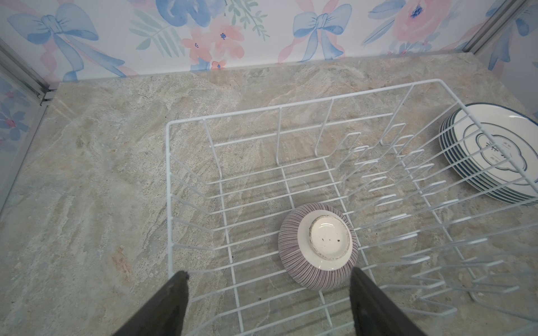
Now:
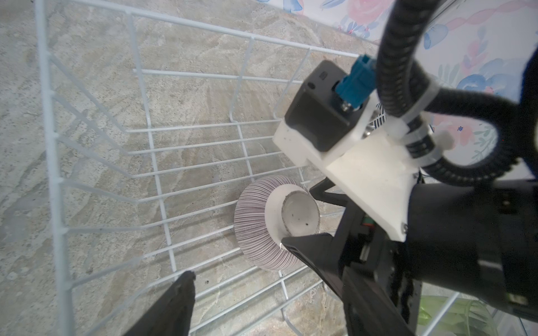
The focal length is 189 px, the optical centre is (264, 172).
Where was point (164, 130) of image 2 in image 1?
[230, 180]
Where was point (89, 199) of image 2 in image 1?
[187, 229]
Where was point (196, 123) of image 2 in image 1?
[252, 171]
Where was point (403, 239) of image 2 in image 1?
moved
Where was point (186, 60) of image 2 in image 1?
[244, 126]
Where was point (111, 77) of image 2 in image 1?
[200, 150]
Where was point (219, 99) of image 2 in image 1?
[268, 149]
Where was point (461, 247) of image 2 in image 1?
moved
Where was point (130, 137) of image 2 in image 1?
[210, 187]
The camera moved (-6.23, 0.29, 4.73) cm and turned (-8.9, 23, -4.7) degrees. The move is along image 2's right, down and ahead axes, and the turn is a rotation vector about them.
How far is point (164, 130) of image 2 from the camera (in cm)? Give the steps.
Same point in image 1: (230, 180)
Lens distortion: small
Without the rotation = (230, 180) rotated by (8.9, -23, 4.7) degrees = (140, 142)
Disparity in x = 140 - 164 = -24 px
Pixels from centre = 140 - 264 = -124 px
Depth = (focal length * move right - pixels from centre * move ahead) / disparity = (189 * (-6.23) - (-124) * 4.73) / (-24) = (-1177.47 - (-586.52)) / (-24) = -590.95 / (-24) = 24.6 cm
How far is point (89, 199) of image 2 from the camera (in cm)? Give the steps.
Same point in image 1: (187, 229)
Lens distortion: small
Without the rotation = (187, 229) rotated by (8.9, -23, 4.7) degrees = (75, 198)
Disparity in x = 75 - 89 = -14 px
Pixels from centre = 75 - 264 = -189 px
Depth = (focal length * move right - pixels from centre * move ahead) / disparity = (189 * (-6.23) - (-189) * 4.73) / (-14) = (-1177.47 - (-893.97)) / (-14) = -283.5 / (-14) = 20.2 cm
